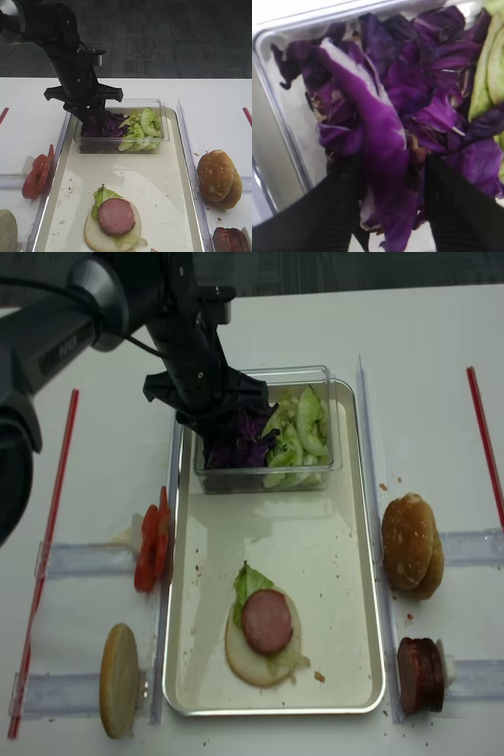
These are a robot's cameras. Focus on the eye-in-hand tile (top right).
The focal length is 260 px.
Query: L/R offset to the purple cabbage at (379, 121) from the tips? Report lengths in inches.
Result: left 0.2 inches
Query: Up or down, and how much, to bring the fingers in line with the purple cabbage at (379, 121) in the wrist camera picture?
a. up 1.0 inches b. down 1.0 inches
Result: a. up 1.0 inches
